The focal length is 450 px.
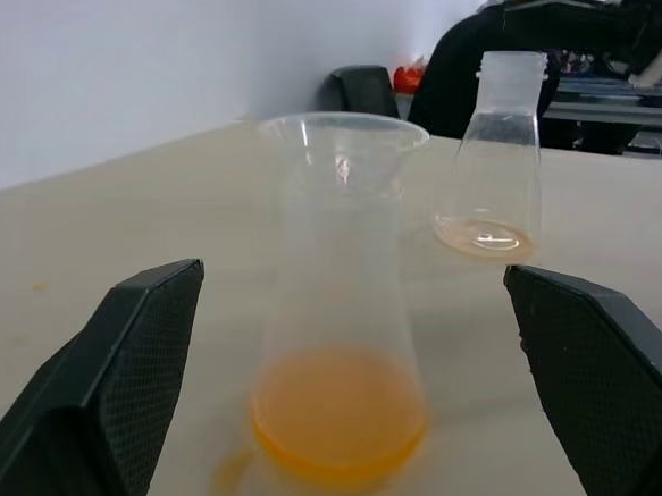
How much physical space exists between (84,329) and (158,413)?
0.063 ft

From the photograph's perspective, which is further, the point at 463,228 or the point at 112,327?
the point at 463,228

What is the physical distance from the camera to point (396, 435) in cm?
19.8

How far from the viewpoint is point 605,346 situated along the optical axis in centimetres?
6.9

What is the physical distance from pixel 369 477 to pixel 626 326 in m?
0.144

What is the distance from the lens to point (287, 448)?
0.189 meters

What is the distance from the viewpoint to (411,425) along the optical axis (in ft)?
0.674

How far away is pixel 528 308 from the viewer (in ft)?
0.301

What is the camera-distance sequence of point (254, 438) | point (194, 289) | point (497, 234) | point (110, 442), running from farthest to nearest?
point (497, 234), point (254, 438), point (194, 289), point (110, 442)

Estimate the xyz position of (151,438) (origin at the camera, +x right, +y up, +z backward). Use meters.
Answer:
(-0.029, -0.031, -0.071)

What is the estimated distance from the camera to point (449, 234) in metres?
0.390

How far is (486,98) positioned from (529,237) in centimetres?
12.8

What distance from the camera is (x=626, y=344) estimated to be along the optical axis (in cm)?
6.5

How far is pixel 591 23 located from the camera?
0.844 ft

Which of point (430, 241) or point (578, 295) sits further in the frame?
point (430, 241)

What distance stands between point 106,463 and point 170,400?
0.020m

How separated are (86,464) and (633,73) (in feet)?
1.052

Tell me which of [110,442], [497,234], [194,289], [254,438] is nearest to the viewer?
[110,442]

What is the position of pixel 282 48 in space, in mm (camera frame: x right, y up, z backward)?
(-97, 396, -881)

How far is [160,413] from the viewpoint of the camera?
0.243 ft

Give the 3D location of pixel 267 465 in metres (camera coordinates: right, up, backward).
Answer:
(-0.027, -0.092, -0.186)

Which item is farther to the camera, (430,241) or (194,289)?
(430,241)
